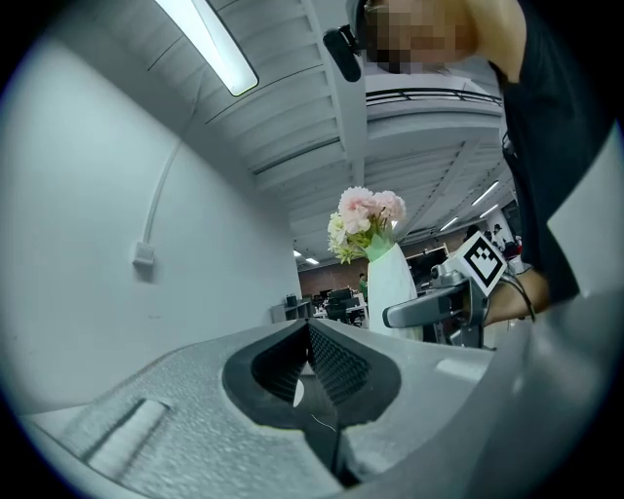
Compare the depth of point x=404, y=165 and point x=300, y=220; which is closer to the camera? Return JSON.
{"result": "point x=404, y=165"}

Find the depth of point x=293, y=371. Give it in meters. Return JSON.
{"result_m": 0.08}

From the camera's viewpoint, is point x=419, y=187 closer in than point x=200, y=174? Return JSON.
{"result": false}

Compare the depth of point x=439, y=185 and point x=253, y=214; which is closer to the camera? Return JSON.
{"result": "point x=253, y=214"}

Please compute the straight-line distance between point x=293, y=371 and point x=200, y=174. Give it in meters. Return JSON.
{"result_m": 1.30}

